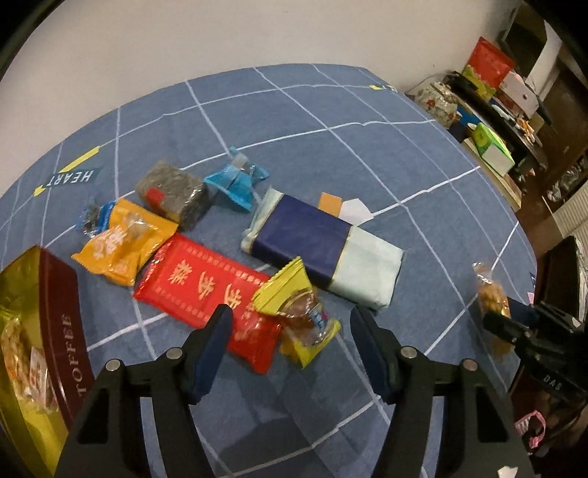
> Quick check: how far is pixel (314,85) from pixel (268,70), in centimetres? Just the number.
9.7
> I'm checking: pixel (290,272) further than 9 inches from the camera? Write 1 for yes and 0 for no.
0
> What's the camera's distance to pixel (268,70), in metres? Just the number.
0.318
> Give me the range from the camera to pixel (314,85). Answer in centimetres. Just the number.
30.9
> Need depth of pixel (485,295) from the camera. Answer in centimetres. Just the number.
14.4
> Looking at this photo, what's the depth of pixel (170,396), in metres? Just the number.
0.046
